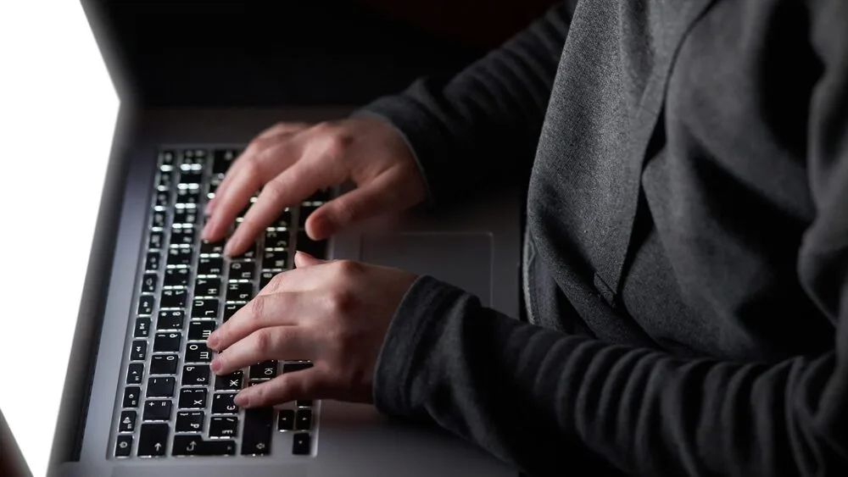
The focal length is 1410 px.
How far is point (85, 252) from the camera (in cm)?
86.0
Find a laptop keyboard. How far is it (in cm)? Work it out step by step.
Pixel: (192, 315)
Edges: (199, 455), (207, 150)
Size in pixels = √((207 − 199)² + (455 − 150)²) = 305 px
Actual size ≈ 18.2 cm
Distance from the camera = focal length × actual size ÷ size in pixels = 1410 × 18.2 ÷ 305 = 84.1 cm
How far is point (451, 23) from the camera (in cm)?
100.8
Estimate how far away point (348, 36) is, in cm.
103.4
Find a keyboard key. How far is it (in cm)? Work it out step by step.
Pixel: (202, 446)
Edges: (174, 445), (235, 448)
Size in pixels = √((235 − 174)² + (448 − 445)²) = 61 px
Actual size ≈ 3.4 cm
Distance from the camera = focal length × actual size ÷ size in pixels = 1410 × 3.4 ÷ 61 = 78.6 cm
